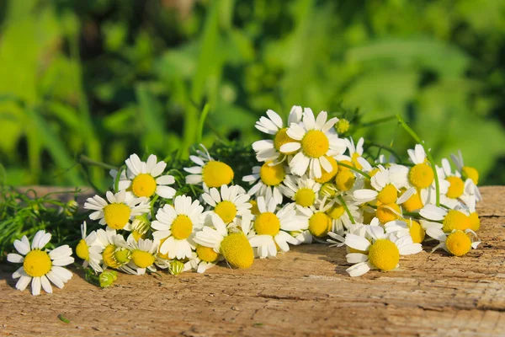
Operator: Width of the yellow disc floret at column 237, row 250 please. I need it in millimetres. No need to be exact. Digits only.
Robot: 9
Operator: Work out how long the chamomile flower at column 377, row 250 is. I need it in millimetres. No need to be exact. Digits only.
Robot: 23
